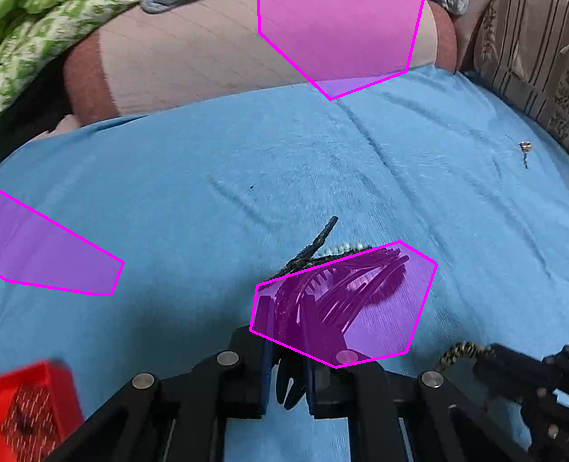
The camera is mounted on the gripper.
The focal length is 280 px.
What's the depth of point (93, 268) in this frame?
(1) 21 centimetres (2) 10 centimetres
(1)
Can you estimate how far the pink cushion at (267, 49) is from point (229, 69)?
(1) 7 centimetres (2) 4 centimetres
(1)
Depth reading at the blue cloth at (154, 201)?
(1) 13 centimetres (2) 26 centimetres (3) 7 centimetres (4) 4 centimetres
(2)
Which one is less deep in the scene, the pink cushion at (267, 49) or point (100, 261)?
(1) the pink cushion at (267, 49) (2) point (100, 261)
(2)
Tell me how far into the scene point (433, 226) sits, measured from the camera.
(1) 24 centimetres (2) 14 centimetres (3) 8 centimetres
(1)
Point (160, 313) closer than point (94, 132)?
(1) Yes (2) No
(1)
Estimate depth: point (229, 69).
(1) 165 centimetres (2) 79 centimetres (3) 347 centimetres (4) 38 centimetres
(4)
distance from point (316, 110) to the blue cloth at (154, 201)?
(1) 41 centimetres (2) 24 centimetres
(2)
